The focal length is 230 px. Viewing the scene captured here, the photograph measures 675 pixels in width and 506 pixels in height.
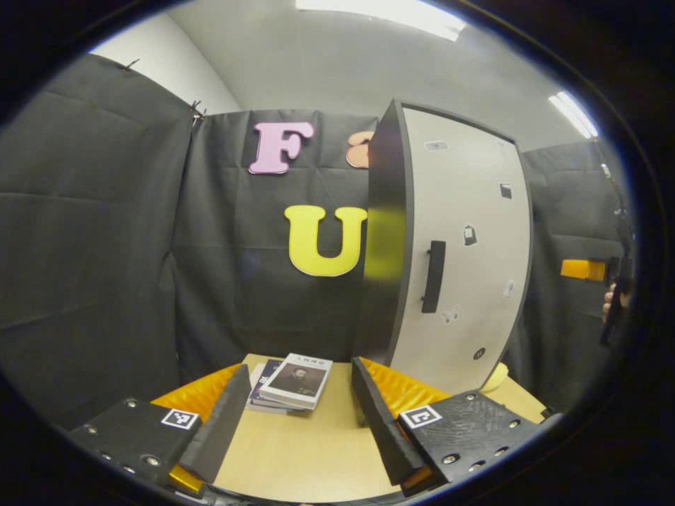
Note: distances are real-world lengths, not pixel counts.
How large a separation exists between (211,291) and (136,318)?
371 millimetres

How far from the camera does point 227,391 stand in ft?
0.308

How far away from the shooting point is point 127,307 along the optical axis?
0.529m

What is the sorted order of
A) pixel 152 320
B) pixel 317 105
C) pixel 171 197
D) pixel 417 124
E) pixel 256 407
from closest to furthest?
1. pixel 417 124
2. pixel 256 407
3. pixel 152 320
4. pixel 171 197
5. pixel 317 105

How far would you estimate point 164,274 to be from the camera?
2.473 feet

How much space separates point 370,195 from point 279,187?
44.0 cm

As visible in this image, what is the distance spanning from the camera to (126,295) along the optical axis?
53.1cm

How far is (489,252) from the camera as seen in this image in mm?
425

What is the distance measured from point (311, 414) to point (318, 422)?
4.6 centimetres

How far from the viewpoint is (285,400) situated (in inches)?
19.82

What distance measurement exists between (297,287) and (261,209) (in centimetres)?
41.0

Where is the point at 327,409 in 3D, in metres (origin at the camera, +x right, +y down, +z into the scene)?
(-0.004, 0.594, 0.584)

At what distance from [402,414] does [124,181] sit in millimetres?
1003

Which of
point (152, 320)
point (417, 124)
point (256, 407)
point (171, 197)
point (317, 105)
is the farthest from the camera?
point (317, 105)

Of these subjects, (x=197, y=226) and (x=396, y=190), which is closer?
(x=396, y=190)

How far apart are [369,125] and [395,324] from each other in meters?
1.092

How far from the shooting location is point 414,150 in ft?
1.292

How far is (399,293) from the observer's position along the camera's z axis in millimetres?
412

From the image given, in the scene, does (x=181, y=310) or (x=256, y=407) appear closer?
(x=256, y=407)

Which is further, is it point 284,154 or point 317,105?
point 317,105

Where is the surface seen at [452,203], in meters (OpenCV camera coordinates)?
(0.238, -0.112, 0.406)

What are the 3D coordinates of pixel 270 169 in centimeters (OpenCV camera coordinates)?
(-29.7, -44.6, 94.1)

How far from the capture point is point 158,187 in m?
0.705
